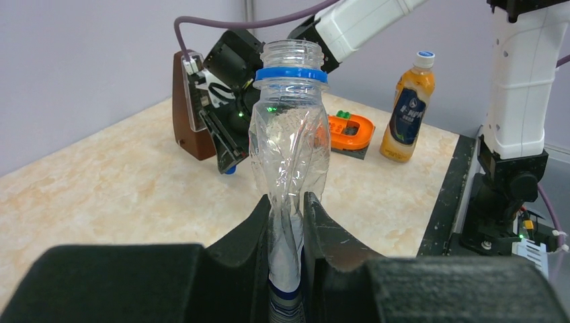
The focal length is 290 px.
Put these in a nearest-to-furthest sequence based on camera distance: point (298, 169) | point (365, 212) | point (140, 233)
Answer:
point (298, 169)
point (140, 233)
point (365, 212)

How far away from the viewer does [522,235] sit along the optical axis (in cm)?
47.8

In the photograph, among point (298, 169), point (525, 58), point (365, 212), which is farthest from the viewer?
point (365, 212)

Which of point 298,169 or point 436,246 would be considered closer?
point 298,169

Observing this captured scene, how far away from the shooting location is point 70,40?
1.839 feet

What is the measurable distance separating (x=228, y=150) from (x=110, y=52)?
40.0 cm

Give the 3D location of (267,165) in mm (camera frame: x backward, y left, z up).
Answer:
(-115, 9, -1)

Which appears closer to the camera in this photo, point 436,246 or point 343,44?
point 343,44

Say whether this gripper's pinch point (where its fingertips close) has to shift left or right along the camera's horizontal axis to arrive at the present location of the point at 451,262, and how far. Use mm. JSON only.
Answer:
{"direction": "right", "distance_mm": 18}

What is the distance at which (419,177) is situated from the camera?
1.891 feet

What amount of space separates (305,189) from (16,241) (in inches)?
21.41

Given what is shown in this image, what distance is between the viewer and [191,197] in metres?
0.518

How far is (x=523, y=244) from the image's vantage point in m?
0.452

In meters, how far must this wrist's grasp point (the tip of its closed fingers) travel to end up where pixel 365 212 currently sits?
0.385

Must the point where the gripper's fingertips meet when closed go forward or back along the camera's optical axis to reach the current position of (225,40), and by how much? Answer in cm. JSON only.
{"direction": "forward", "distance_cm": 21.9}

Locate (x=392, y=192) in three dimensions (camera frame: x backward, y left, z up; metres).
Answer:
(-0.543, -0.192, -0.058)

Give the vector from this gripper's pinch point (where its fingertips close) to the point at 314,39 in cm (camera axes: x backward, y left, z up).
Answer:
(-18.1, -2.8, 15.9)

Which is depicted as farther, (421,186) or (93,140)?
(93,140)

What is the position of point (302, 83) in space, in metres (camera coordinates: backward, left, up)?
(-0.113, -0.005, 0.030)

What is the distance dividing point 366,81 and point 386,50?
0.101 meters

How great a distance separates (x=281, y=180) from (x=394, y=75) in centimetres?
76.2

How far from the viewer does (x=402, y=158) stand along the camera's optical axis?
0.599m

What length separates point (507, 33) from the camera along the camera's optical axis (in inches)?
12.47

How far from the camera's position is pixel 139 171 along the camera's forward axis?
56.7 cm

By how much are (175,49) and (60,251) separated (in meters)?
0.838

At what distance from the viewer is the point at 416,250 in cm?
44.7

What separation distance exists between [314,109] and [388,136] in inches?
20.37
